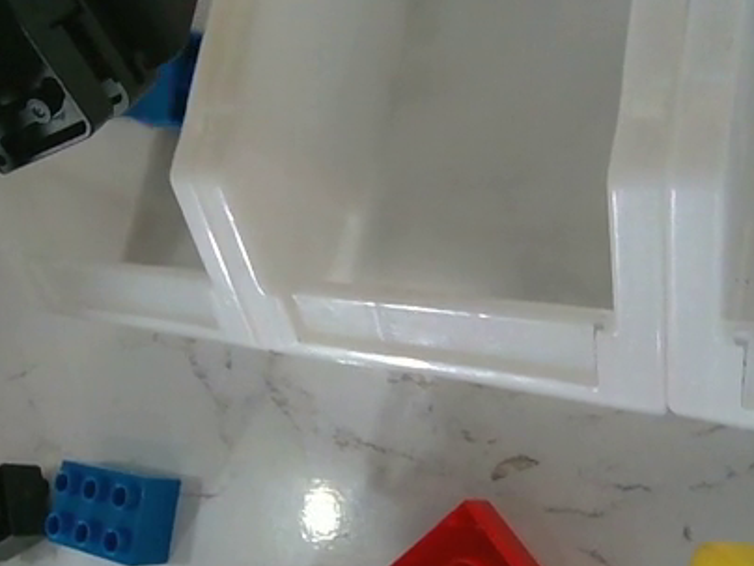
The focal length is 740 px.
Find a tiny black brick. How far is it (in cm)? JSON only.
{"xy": [0, 509], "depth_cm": 30.2}
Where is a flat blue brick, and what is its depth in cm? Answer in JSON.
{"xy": [112, 509], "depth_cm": 27.3}
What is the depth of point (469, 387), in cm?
23.3
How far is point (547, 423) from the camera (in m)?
0.217
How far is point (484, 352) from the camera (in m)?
0.195
